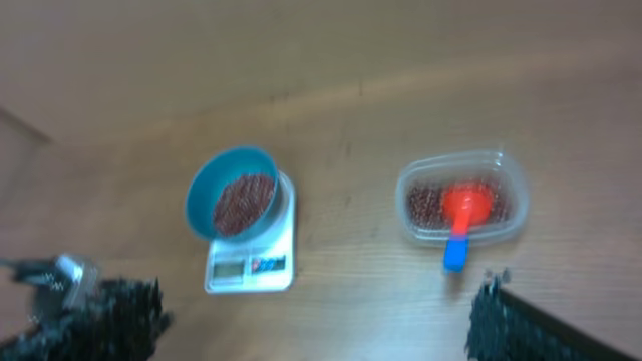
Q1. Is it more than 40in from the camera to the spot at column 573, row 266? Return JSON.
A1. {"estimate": false}

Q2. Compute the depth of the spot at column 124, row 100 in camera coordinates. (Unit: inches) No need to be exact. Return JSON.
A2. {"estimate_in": 32}

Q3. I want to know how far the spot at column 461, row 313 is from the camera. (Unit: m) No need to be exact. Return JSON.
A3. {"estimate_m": 0.43}

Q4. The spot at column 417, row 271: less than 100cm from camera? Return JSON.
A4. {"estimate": true}

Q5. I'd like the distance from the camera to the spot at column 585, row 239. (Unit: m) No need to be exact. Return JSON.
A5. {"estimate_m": 0.43}

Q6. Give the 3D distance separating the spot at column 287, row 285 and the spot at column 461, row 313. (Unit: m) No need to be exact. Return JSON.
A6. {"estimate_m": 0.25}

